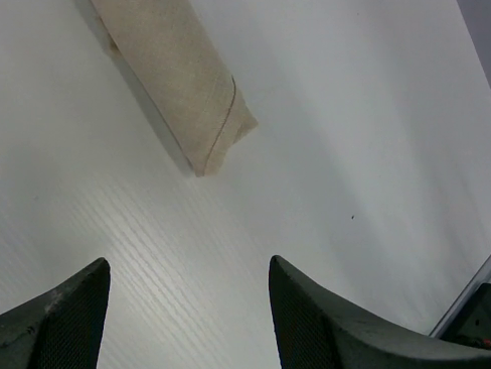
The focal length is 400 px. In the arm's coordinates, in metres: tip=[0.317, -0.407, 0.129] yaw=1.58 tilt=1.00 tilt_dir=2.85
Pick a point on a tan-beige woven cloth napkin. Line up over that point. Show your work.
Tan-beige woven cloth napkin: pixel (142, 5)
Going straight down, the gripper lands at: (113, 252)
Error right in the picture ≈ 0.007 m
Error up in the picture ≈ 0.146 m
Picture right, in the arm's axes = (cos(yaw), sin(yaw)) = (cos(1.58), sin(1.58)) = (-0.009, 1.000)
Picture up, in the arm's axes = (-sin(yaw), cos(yaw)) = (-1.000, -0.009)
Move = error right × picture right + error up × picture up = 0.007 × (-0.009, 1.000) + 0.146 × (-1.000, -0.009) = (-0.146, 0.006) m
Goal = tip + move = (0.317, -0.407) + (-0.146, 0.006) = (0.171, -0.401) m
Length of the move = √((-0.146)² + 0.006²) = 0.146 m
Lined up before the move (within 0.02 m)? 0.146 ≥ 0.02, so no
